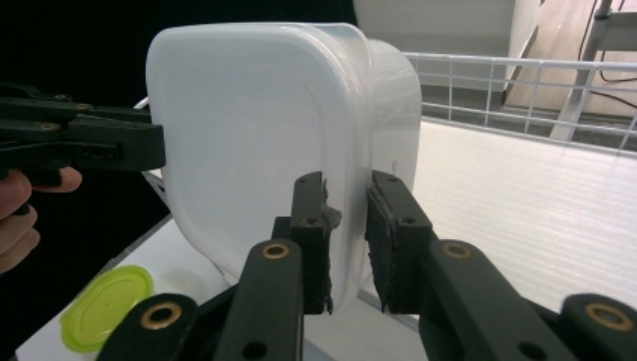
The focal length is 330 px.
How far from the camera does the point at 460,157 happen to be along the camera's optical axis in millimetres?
221

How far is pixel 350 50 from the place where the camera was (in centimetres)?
10.4

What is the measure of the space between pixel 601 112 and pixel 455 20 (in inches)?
29.65

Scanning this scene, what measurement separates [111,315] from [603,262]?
0.451 metres

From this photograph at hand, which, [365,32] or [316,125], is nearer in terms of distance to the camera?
[316,125]

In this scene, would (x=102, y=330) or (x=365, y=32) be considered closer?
(x=102, y=330)

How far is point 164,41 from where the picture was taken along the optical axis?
0.518 ft

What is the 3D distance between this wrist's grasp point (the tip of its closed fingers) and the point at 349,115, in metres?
0.031

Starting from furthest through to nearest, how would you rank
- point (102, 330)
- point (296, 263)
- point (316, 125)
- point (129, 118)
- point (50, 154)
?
1. point (102, 330)
2. point (129, 118)
3. point (50, 154)
4. point (316, 125)
5. point (296, 263)

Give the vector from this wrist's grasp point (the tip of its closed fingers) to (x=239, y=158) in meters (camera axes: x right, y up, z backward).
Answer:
(-0.046, 0.017, -0.045)

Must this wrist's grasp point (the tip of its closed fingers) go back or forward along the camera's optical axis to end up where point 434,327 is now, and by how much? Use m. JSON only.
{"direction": "back", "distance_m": 0.045}

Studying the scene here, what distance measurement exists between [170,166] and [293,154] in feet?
0.340

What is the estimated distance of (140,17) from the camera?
986mm

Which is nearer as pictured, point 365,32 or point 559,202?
point 559,202

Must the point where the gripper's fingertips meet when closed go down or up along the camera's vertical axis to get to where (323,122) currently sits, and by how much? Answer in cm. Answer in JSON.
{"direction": "up", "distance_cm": 2.5}

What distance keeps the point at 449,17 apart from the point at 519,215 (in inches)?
62.82

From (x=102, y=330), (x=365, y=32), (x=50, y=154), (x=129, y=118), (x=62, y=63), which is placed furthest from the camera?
(x=365, y=32)

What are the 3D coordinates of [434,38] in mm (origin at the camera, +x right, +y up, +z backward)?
(579, 701, -1608)

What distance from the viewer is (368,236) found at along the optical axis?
0.095m

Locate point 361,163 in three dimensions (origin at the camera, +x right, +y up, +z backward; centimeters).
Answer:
(1.3, 0.5, -10.0)

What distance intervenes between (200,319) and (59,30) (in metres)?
1.099

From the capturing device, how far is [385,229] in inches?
3.12

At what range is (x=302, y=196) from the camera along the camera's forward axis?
0.289ft

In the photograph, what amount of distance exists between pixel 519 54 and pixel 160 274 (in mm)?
1869

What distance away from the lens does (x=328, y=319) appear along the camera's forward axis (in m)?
0.350

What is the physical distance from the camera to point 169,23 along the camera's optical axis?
3.463 feet

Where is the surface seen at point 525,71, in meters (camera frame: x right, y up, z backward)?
(1.096, 0.574, -1.714)
